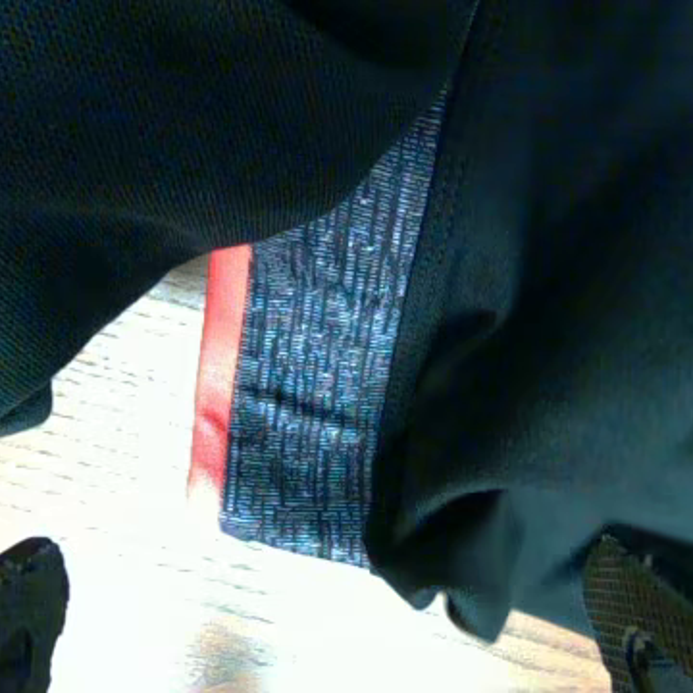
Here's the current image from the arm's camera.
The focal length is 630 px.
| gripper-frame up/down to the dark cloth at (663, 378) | up: 0.5 centimeters |
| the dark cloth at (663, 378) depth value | 13.8 centimeters |
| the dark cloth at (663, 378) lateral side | right |
